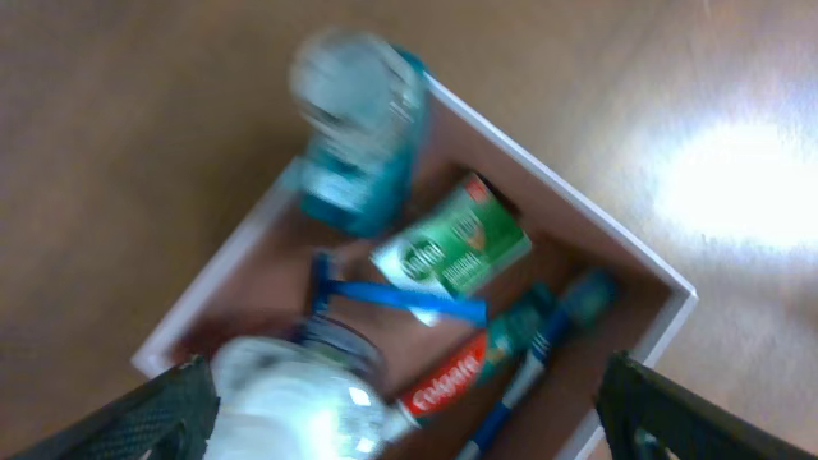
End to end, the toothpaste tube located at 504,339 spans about 14.2 cm.
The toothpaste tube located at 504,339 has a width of 2.6 cm.
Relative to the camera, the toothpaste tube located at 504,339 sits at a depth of 27.2 cm.
